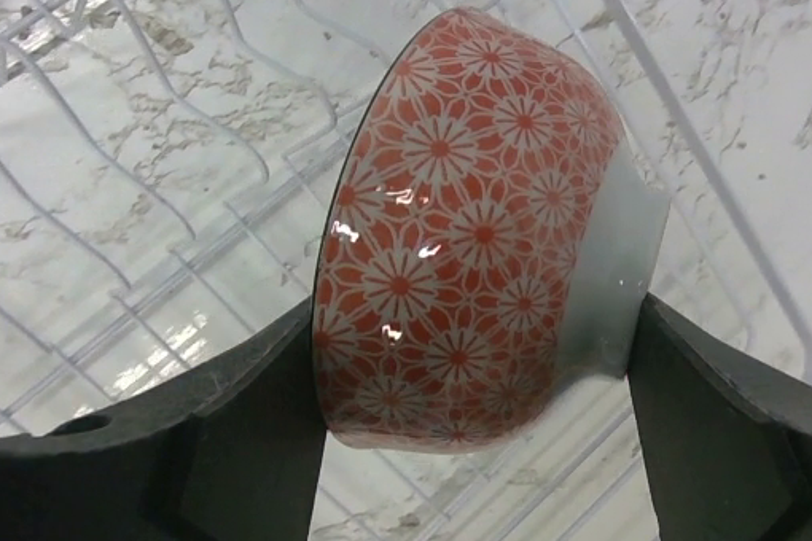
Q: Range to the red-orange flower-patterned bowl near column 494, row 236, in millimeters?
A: 115 millimeters
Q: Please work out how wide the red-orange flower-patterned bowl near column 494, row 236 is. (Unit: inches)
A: 2.7 inches
